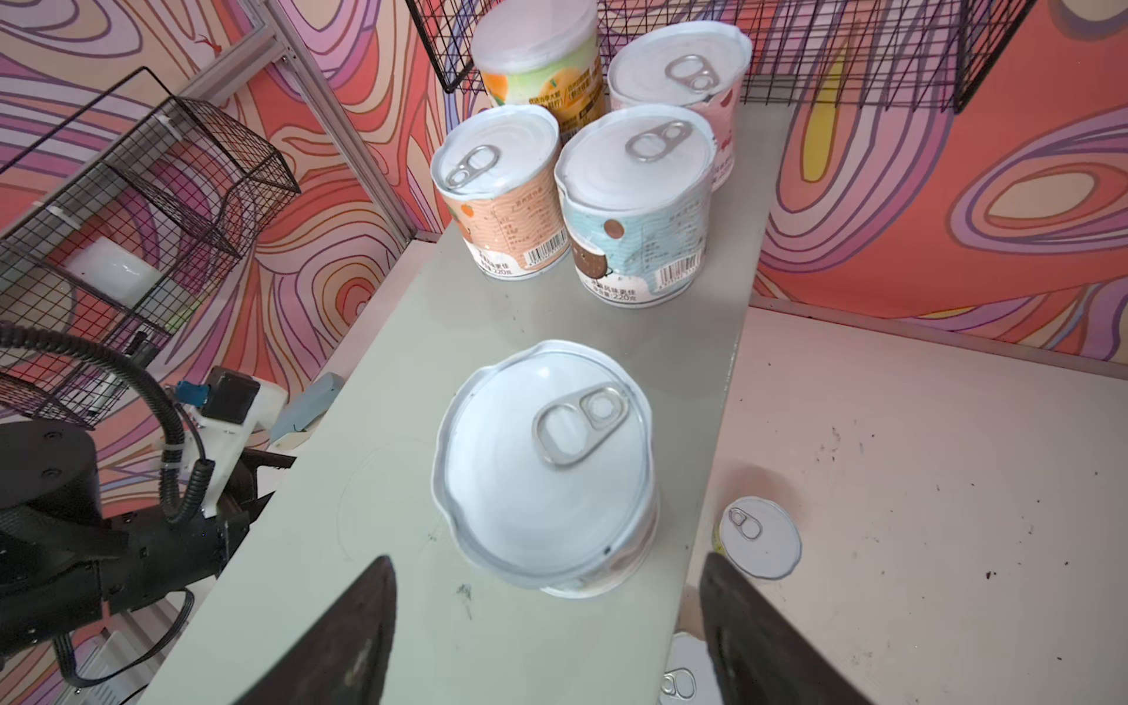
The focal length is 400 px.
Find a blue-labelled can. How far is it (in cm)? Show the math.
Location: (544, 470)
Endpoints: (437, 447), (657, 485)
Span in pixels = sqrt((657 - 437)**2 + (485 - 447)**2) = 223 px
Actual span ~ 7.4 cm
Depth = focal length * actual span / span in pixels = 400 * 7.4 / 223 = 13.3 cm
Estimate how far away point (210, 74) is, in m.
0.545
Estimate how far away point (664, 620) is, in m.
0.149
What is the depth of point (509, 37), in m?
0.227
